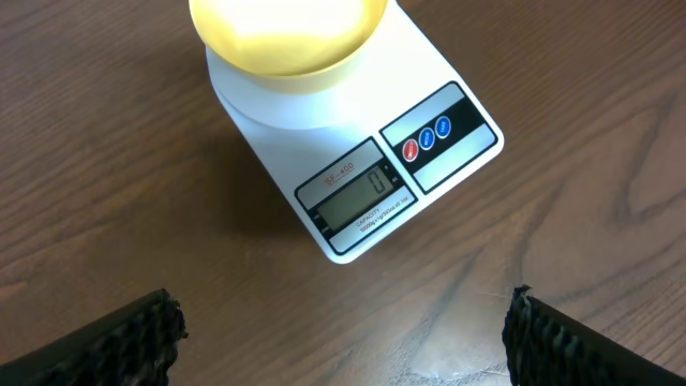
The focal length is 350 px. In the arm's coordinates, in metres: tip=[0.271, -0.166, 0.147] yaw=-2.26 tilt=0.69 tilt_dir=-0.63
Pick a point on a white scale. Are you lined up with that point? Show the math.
White scale: at (368, 145)
Spot straight below the gripper: (354, 291)
Offset right in the image ≈ 0.009 m
Offset up in the image ≈ 0.099 m
Image right, in the arm's axes = (cos(yaw), sin(yaw)) = (cos(-2.26), sin(-2.26)) = (-0.636, -0.772)
Image up, in the arm's axes = (-sin(yaw), cos(yaw)) = (0.772, -0.636)
Move = offset right × image right + offset up × image up = 0.009 × (-0.636, -0.772) + 0.099 × (0.772, -0.636) = (0.071, -0.070) m
Target = tip + move = (0.271, -0.166) + (0.071, -0.070) = (0.342, -0.236) m
Length of the move = √(0.071² + (-0.070)²) = 0.100 m
Lined up (within 0.02 m)? 0.100 ≥ 0.02, so no
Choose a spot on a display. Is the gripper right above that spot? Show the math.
Display: at (370, 188)
Spot straight below the gripper: (354, 291)
Offset right in the image ≈ 0.010 m
Offset up in the image ≈ 0.069 m
Image right, in the arm's axes = (cos(yaw), sin(yaw)) = (cos(-2.26), sin(-2.26)) = (-0.636, -0.772)
Image up, in the arm's axes = (-sin(yaw), cos(yaw)) = (0.772, -0.636)
Move = offset right × image right + offset up × image up = 0.010 × (-0.636, -0.772) + 0.069 × (0.772, -0.636) = (0.047, -0.052) m
Target = tip + move = (0.271, -0.166) + (0.047, -0.052) = (0.318, -0.218) m
Length of the move = √(0.047² + (-0.052)²) = 0.070 m
Lined up (within 0.02 m)? 0.070 ≥ 0.02, so no
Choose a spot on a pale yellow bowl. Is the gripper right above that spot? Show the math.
Pale yellow bowl: at (289, 41)
Spot straight below the gripper: (354, 291)
Offset right in the image ≈ -0.044 m
Offset up in the image ≈ 0.167 m
Image right, in the arm's axes = (cos(yaw), sin(yaw)) = (cos(-2.26), sin(-2.26)) = (-0.636, -0.772)
Image up, in the arm's axes = (-sin(yaw), cos(yaw)) = (0.772, -0.636)
Move = offset right × image right + offset up × image up = -0.044 × (-0.636, -0.772) + 0.167 × (0.772, -0.636) = (0.157, -0.072) m
Target = tip + move = (0.271, -0.166) + (0.157, -0.072) = (0.428, -0.238) m
Length of the move = √(0.157² + (-0.072)²) = 0.173 m
Lined up (within 0.02 m)? 0.173 ≥ 0.02, so no
